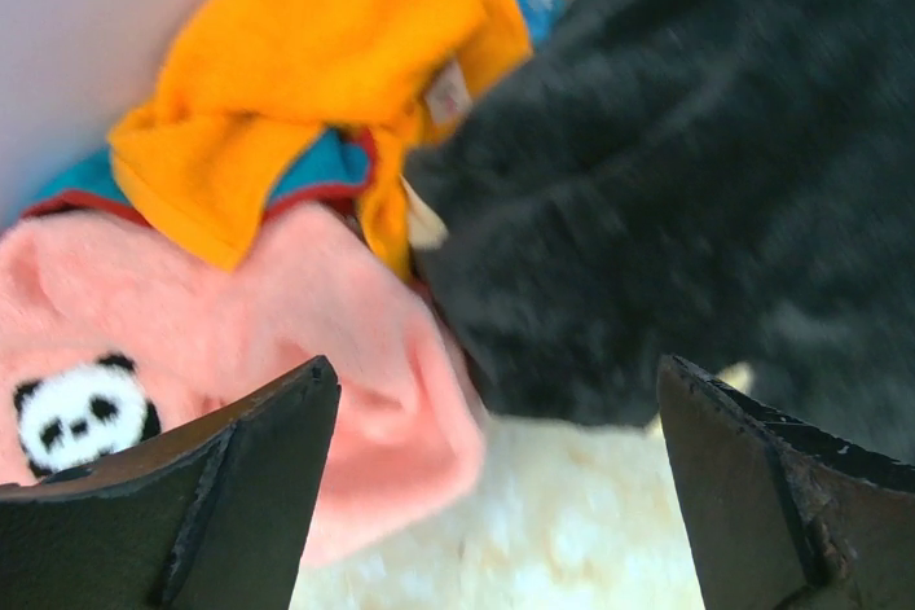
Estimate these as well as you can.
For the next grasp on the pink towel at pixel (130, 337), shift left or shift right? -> left
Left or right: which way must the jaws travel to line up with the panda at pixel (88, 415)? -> left
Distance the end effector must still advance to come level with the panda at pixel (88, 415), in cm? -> 3.6
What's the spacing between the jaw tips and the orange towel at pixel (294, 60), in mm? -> 203
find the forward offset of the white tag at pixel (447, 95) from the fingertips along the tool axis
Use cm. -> 20.7
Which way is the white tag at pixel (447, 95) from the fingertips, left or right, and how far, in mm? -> left by 28
